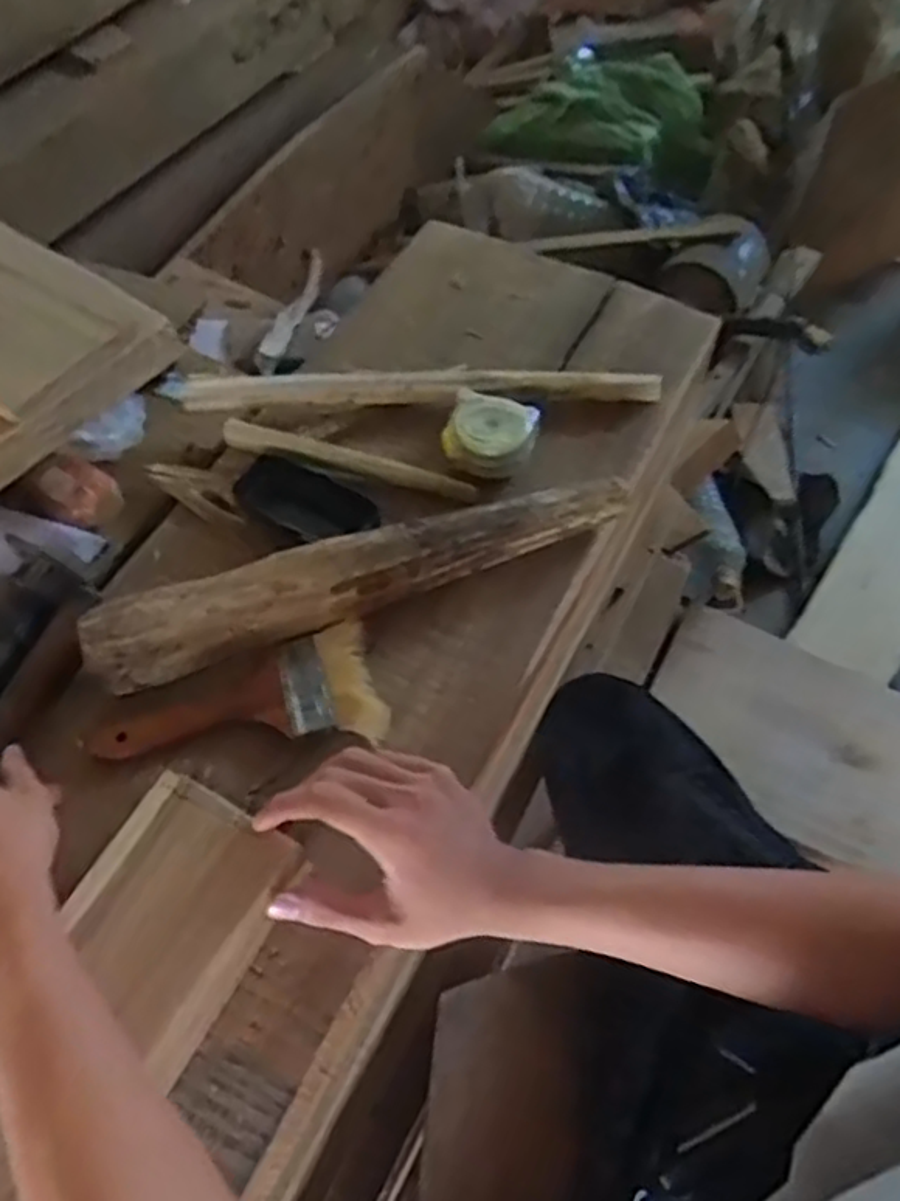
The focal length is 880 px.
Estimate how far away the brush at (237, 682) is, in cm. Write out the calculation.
Edge pixels: (83, 747), (365, 656)
Real size across the view ~ 19.1 cm
Size in pixels = sqrt((365 - 83)**2 + (747 - 656)**2) = 296 px
Distance = focal length * real size / size in pixels = 880 * 19.1 / 296 = 56.8 cm
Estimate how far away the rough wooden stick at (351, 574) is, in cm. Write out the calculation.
Edge pixels: (84, 657), (622, 506)
Real size across the view ~ 38.5 cm
Size in pixels = sqrt((622 - 84)**2 + (657 - 506)**2) = 559 px
Distance = focal length * real size / size in pixels = 880 * 38.5 / 559 = 60.6 cm
